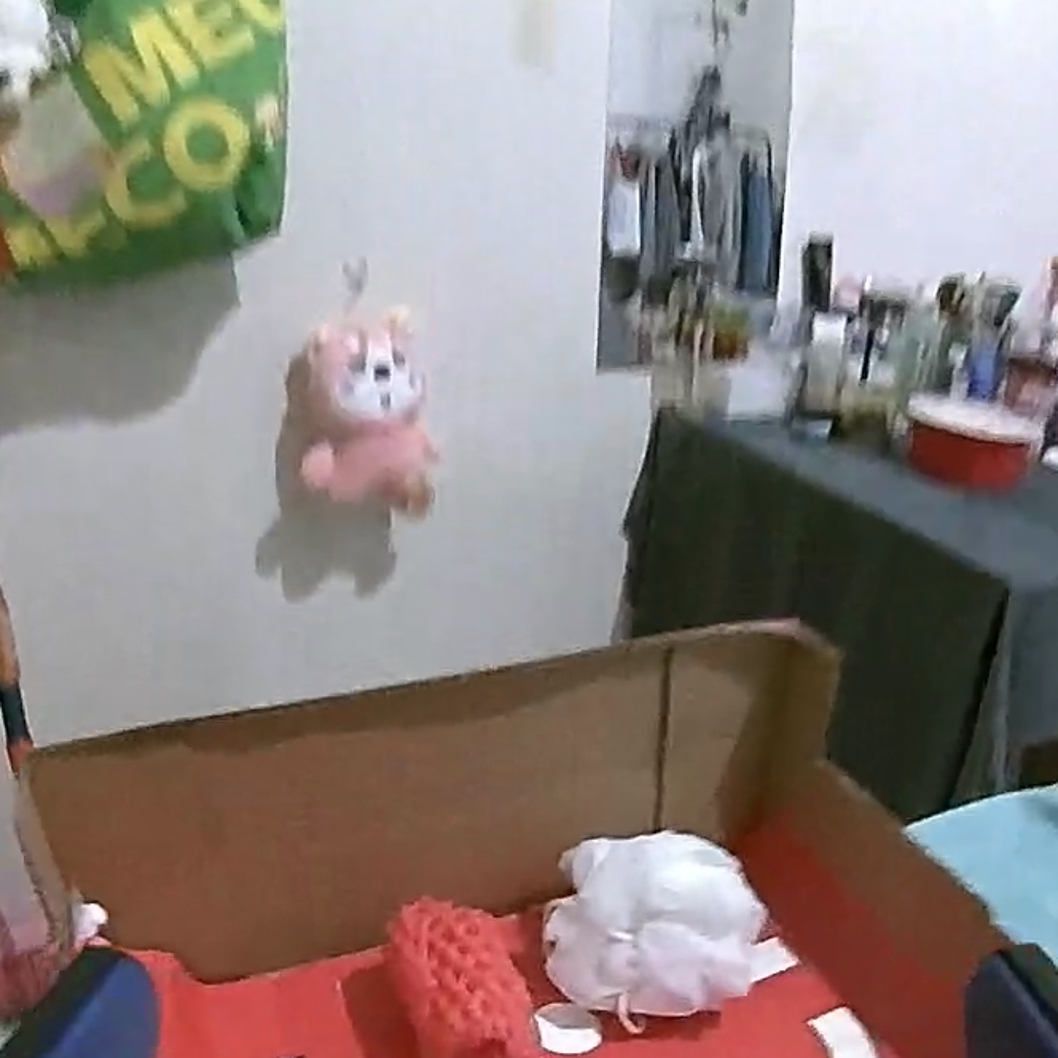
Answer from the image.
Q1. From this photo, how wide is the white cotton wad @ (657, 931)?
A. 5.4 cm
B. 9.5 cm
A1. B. 9.5 cm

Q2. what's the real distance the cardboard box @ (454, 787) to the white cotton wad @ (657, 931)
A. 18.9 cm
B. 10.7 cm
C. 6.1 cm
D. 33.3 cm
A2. B. 10.7 cm

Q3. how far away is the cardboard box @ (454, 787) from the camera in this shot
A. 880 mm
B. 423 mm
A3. B. 423 mm

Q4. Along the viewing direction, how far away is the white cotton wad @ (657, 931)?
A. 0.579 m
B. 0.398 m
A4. B. 0.398 m

